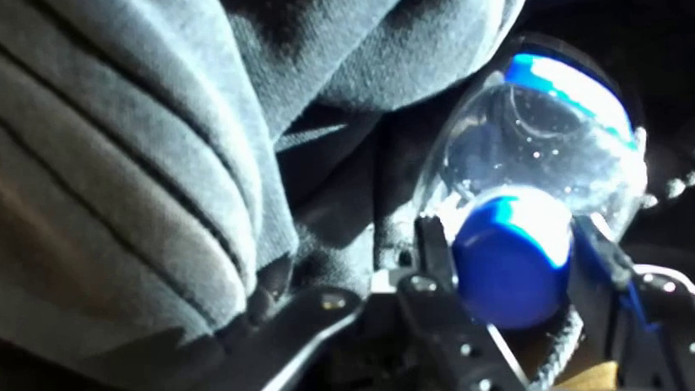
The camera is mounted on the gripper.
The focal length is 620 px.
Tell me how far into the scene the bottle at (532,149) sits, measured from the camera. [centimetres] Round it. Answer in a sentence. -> From where the picture was taken, the bottle at (532,149) is about 19 cm away.
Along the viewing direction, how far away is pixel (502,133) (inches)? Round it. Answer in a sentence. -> Pixel (502,133) sits 7 in from the camera.
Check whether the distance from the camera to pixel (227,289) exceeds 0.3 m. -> No.
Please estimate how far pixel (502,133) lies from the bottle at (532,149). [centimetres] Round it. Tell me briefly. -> Straight-line distance, pixel (502,133) to the bottle at (532,149): 1 cm.
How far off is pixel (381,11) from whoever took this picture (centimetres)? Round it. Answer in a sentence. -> Pixel (381,11) is at a depth of 16 cm.
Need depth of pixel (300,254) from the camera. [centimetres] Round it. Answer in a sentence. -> Along the camera's viewing axis, pixel (300,254) is 19 cm out.
